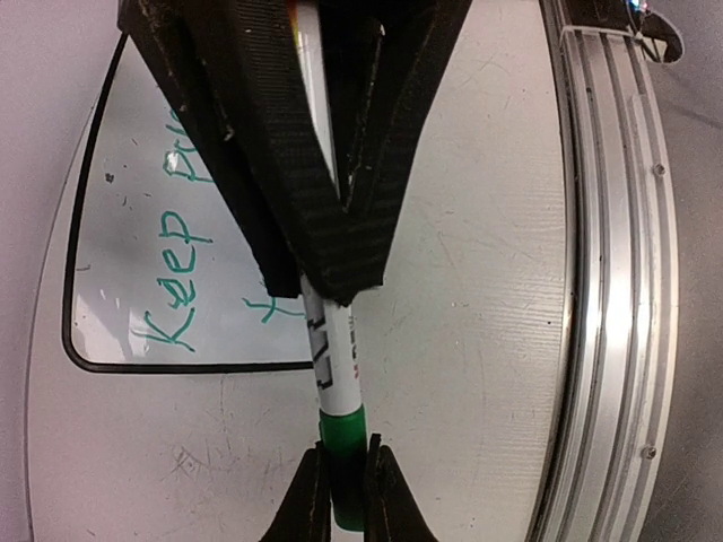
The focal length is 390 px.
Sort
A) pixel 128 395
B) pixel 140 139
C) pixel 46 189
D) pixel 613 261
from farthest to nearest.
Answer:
pixel 46 189 > pixel 128 395 > pixel 613 261 > pixel 140 139

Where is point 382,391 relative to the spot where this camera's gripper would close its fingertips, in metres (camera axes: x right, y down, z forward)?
(0.025, 0.055, 0.216)

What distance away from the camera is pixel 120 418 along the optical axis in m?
0.382

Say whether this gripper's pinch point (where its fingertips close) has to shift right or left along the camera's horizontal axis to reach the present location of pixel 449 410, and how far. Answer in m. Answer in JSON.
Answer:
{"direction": "right", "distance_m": 0.079}

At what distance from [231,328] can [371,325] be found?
0.127m

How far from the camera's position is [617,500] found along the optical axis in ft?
0.723

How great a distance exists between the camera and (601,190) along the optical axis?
279mm

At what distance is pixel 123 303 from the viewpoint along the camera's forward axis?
19.6 cm

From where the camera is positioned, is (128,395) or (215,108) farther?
(128,395)

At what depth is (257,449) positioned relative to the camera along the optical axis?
32.8 cm

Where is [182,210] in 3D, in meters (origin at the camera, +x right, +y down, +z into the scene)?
(-0.109, -0.034, 0.230)

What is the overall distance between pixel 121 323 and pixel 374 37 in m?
0.200

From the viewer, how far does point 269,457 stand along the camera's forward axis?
0.323m

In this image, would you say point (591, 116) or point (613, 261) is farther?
point (591, 116)

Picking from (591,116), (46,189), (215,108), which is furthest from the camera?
(46,189)

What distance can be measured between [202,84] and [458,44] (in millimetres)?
386

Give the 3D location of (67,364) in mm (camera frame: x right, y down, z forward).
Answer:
(-402, 142, 428)

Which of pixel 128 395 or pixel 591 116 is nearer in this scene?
pixel 591 116

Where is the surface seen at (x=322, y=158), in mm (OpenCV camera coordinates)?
(-5, -18, 63)

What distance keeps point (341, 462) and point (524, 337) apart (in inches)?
9.81

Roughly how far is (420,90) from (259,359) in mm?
216

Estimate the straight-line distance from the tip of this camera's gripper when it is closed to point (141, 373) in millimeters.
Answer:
158

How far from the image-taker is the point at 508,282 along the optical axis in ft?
0.981

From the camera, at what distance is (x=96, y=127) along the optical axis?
0.197 metres

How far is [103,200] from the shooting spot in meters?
0.196

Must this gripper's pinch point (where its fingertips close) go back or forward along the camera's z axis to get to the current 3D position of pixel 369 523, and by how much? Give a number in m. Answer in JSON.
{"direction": "back", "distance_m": 0.033}

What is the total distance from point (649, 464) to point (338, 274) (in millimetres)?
329
